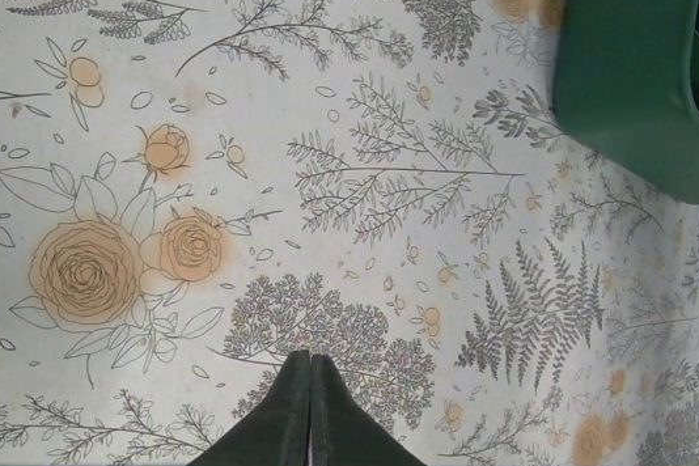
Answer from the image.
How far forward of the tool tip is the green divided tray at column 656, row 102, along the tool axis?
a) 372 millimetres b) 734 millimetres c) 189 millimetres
c)
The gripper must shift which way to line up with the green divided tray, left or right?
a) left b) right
b)
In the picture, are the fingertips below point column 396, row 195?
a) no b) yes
b)
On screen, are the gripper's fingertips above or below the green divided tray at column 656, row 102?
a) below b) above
a)
